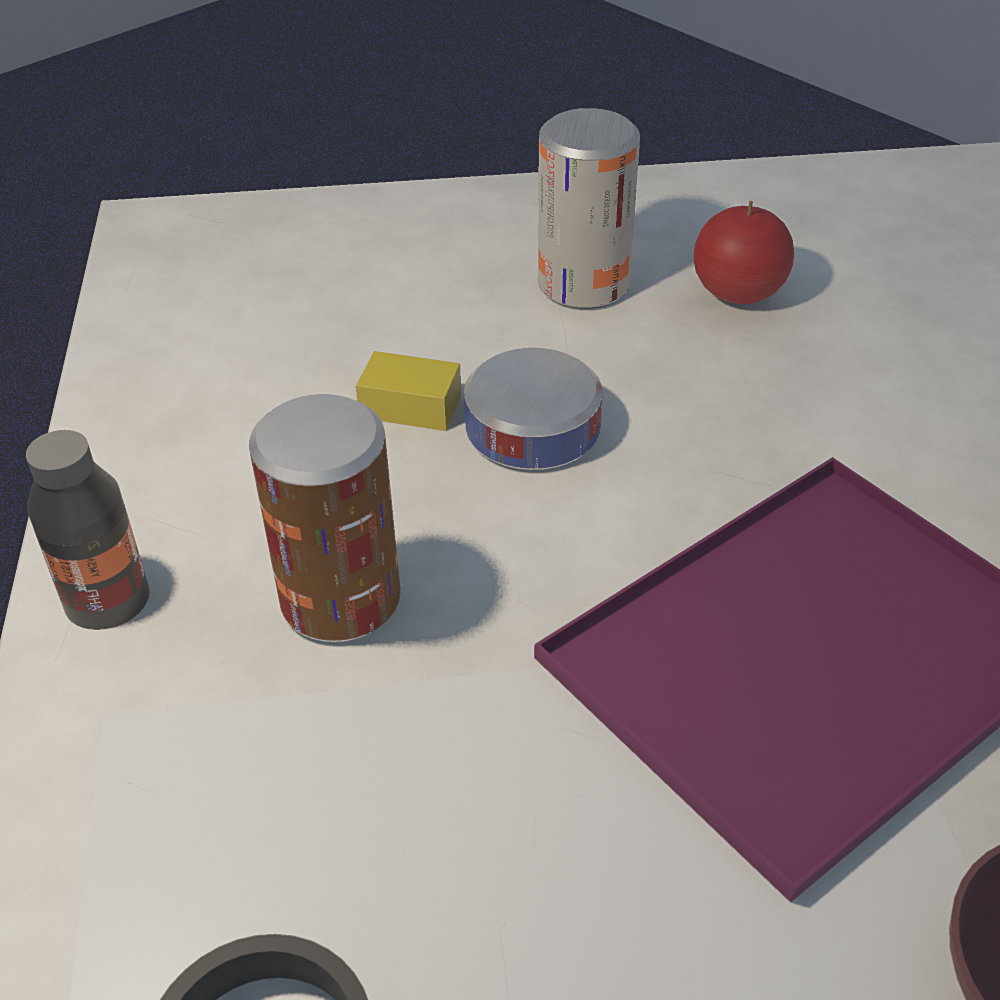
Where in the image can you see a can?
(533, 408)

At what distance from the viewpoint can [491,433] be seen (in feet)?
2.507

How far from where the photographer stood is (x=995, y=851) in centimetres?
54.1

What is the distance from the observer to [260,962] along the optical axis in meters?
0.536

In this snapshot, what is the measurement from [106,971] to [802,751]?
0.335 m

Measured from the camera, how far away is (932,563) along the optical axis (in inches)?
28.09

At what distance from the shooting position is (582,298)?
34.99 inches

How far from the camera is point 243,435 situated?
2.642 feet

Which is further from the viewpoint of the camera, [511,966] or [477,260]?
[477,260]

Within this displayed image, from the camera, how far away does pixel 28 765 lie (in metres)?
0.627

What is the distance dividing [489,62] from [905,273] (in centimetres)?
253.9

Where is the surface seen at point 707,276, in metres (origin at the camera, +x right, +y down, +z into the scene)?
(0.142, -0.153, 0.877)

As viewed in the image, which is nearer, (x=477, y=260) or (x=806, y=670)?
(x=806, y=670)

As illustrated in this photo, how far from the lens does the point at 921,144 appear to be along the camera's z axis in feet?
9.594

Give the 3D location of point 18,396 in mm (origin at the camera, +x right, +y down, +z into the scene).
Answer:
(-866, -186, 2301)

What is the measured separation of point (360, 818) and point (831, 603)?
278 millimetres

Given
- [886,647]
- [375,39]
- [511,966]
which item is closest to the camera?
[511,966]

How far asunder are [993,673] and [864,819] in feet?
0.392
